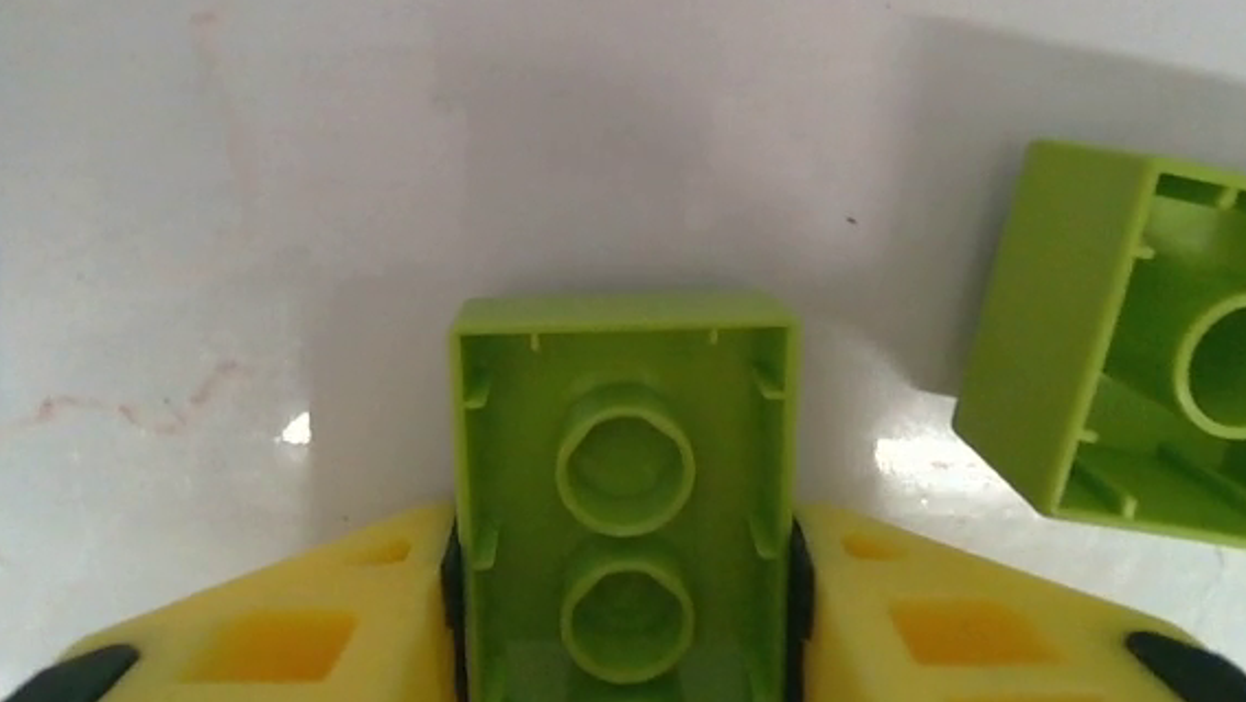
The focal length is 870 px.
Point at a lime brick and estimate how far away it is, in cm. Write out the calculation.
Position in the image: (624, 503)
Endpoints: (459, 524), (790, 524)
Span in the image = 790 − 459 = 331 px
Physical span ≈ 3.0 cm
Depth = focal length × physical span ÷ span in the image = 870 × 3.0 ÷ 331 = 7.9 cm
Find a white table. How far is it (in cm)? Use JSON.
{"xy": [349, 31], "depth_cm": 8.5}
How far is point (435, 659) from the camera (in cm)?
7.5
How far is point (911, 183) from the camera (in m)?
0.09
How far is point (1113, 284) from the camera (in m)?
0.07
